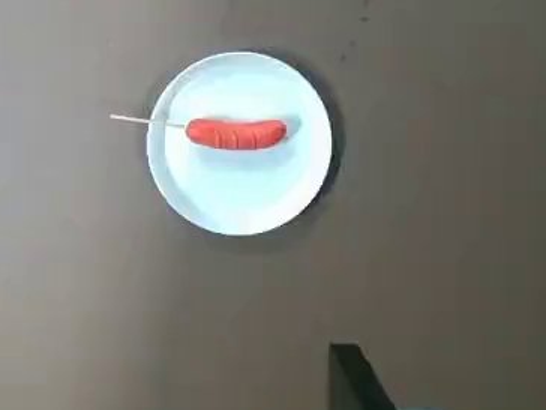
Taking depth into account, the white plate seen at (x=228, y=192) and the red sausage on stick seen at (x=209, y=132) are 2.9 inches apart.
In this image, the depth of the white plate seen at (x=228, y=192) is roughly 23.7 inches.
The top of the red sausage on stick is 1.2 inches above the table.
